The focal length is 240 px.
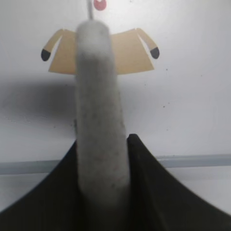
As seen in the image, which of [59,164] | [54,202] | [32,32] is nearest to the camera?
[54,202]

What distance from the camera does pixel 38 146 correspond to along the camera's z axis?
5.78 inches

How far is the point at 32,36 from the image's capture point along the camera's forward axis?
0.128 metres

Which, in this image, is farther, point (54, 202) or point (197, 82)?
point (197, 82)

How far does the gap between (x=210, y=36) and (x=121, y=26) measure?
0.049m

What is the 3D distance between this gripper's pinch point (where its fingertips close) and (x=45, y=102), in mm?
50

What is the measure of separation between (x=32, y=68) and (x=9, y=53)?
0.015 meters

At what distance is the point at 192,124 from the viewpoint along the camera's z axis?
0.478 feet

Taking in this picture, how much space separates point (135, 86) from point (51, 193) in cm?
8.3

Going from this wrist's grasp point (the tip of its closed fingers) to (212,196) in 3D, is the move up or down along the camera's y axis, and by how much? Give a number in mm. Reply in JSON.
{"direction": "down", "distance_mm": 35}

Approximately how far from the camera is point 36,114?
0.141 metres

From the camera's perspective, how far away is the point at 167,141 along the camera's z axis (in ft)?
0.487

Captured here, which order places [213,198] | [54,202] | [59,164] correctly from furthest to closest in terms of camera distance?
[213,198] > [59,164] > [54,202]

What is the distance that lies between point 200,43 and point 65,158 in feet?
0.314

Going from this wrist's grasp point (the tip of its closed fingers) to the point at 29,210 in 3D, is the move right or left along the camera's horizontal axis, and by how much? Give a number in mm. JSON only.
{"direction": "left", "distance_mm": 19}

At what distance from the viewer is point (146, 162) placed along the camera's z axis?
0.306 ft

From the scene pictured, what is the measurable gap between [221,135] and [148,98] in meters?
0.052

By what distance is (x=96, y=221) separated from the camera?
8.6 cm

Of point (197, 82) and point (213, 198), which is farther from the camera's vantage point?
point (213, 198)

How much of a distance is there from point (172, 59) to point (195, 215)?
93 millimetres

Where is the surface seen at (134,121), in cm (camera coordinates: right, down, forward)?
(1.2, 0.4, 14.4)

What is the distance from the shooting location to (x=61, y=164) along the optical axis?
0.091m

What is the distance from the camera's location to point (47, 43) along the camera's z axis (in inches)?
5.10

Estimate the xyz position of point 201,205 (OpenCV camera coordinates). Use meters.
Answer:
(0.024, 0.025, 0.067)

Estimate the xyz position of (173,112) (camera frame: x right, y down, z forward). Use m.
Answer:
(0.035, -0.002, 0.143)

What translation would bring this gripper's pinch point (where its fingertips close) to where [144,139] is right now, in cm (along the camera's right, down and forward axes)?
(2.2, -0.6, 2.6)
